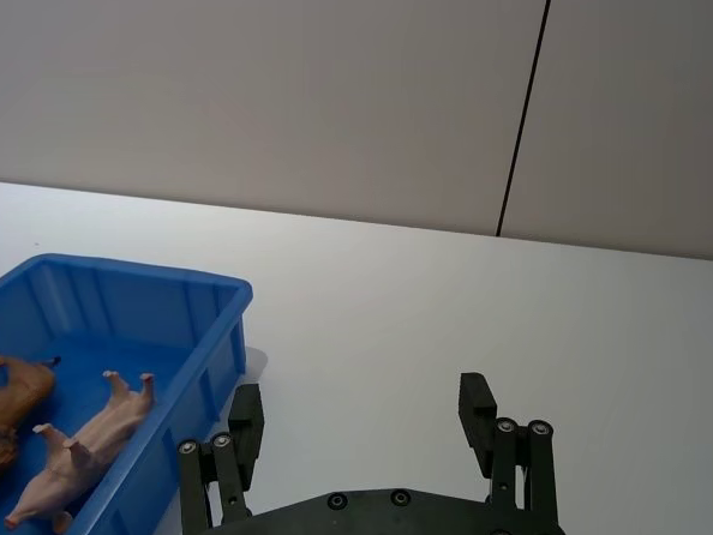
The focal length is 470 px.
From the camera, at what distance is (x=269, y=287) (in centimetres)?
46.3

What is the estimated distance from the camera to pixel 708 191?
0.51 meters

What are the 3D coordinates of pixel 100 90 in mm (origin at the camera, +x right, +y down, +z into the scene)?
(-312, -216, 568)

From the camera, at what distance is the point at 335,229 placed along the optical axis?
0.57 meters

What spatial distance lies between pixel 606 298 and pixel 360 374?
0.887ft

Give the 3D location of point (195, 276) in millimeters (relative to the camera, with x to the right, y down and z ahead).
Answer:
(-119, 7, 346)

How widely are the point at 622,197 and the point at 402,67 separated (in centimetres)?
28.2

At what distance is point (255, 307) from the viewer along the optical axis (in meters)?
0.44

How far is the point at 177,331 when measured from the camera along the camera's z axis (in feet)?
1.22

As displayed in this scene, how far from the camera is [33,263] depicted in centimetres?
35.1

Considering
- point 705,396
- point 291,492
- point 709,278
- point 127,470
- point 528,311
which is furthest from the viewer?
point 709,278

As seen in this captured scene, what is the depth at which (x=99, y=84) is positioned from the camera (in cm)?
56.4

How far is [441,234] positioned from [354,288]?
0.498ft

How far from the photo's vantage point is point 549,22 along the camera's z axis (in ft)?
1.49

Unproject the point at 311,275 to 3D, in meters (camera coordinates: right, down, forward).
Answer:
(-0.046, 0.008, 0.484)

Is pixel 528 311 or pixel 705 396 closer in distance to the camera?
pixel 705 396

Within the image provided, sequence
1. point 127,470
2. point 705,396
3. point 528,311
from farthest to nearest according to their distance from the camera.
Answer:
point 528,311, point 705,396, point 127,470

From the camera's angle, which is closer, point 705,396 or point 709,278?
point 705,396

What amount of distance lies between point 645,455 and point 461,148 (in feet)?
1.13

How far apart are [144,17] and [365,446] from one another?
505 millimetres

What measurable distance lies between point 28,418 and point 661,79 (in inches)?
24.09

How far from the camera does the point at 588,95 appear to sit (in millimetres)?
481
